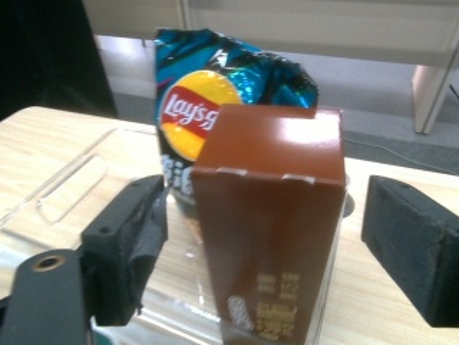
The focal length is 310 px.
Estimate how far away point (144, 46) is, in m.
2.387
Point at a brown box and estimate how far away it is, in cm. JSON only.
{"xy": [268, 181], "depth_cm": 10.0}
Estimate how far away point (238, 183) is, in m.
0.102
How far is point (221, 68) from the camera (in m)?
0.189
